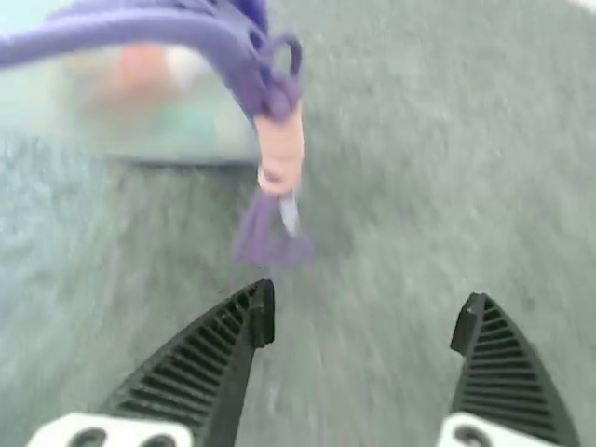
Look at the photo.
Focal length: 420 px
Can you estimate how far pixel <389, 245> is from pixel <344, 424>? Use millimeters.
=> 108
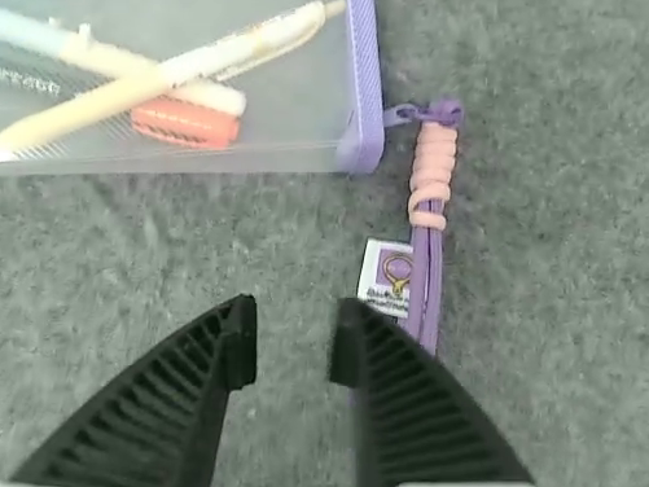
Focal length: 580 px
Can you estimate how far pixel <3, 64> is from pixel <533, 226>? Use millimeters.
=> 223
